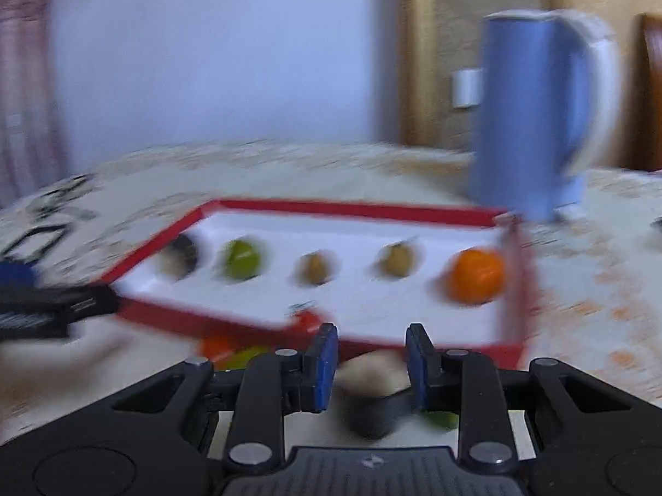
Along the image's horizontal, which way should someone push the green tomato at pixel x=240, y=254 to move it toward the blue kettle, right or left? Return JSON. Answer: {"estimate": "right"}
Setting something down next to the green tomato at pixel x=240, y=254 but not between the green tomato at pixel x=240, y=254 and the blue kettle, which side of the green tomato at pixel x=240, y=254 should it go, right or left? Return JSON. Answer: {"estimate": "left"}
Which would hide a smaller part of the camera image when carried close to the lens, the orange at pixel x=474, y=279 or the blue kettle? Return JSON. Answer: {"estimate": "the orange"}
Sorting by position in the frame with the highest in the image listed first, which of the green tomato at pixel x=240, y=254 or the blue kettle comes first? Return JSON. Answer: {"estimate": "the blue kettle"}
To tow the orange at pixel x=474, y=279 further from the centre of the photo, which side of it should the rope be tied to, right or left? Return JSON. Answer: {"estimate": "right"}
